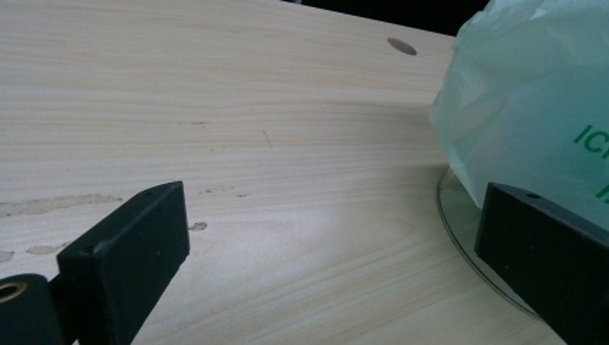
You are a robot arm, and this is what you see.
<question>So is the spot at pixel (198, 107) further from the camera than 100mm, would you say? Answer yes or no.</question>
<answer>yes</answer>
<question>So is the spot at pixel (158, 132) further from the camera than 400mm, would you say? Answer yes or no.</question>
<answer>no</answer>
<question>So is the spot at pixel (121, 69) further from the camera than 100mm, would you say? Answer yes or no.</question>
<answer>yes</answer>
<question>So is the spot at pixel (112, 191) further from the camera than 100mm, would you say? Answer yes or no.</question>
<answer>yes</answer>
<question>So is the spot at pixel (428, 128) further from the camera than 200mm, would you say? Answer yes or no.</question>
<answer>yes</answer>
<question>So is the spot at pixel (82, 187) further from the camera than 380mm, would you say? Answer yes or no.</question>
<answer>no</answer>
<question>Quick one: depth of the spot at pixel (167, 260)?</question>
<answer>81mm</answer>
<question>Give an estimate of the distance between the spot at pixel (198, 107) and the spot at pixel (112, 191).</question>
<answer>91mm</answer>
